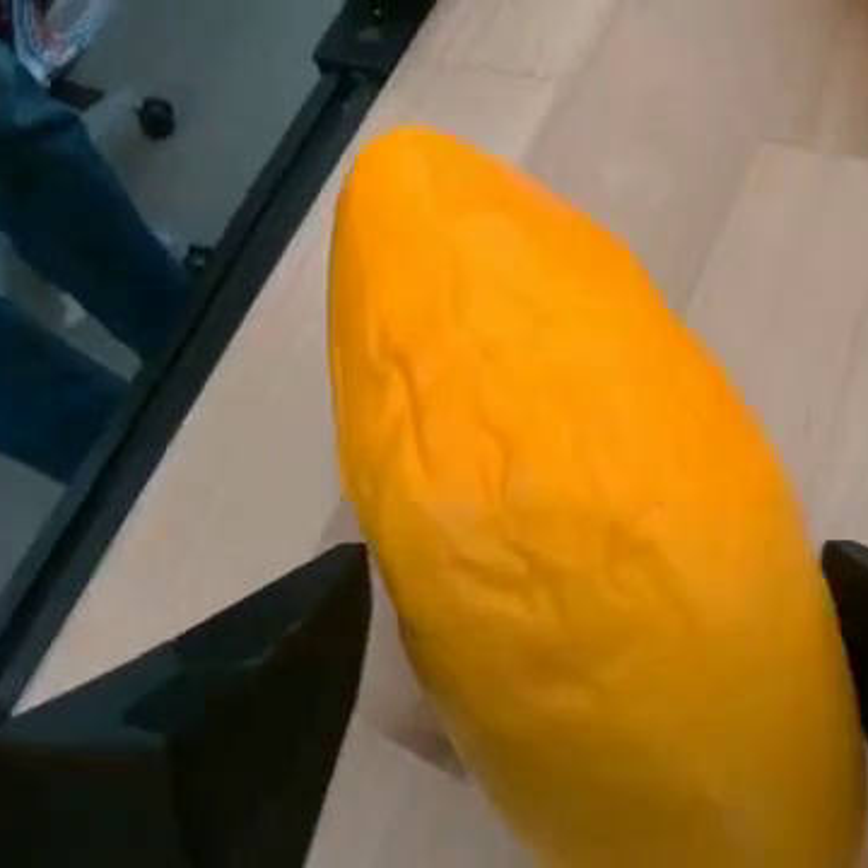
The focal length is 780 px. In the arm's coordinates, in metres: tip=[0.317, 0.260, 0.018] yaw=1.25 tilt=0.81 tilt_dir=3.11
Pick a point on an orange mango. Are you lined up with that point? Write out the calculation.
Orange mango: pixel (572, 522)
Going straight down, the gripper lands at: (592, 571)
Error right in the image: about 0.005 m (measured parallel to the ground, though from here the point appears left of the landing spot)
Error up in the image: about -0.003 m
Image right, in the arm's axes = (cos(yaw), sin(yaw)) = (cos(1.25), sin(1.25)) = (0.315, 0.949)
Image up, in the arm's axes = (-sin(yaw), cos(yaw)) = (-0.949, 0.315)
Move = error right * image right + error up * image up = 0.005 * (0.315, 0.949) + (-0.003) * (-0.949, 0.315) = (0.004, 0.004) m
New position = tip + move = (0.317, 0.260) + (0.004, 0.004) = (0.321, 0.264) m
Distance to move = sqrt(0.004^2 + 0.004^2) = 0.006 m
Lined up (within 0.02 m)? 0.006 < 0.02, so yes
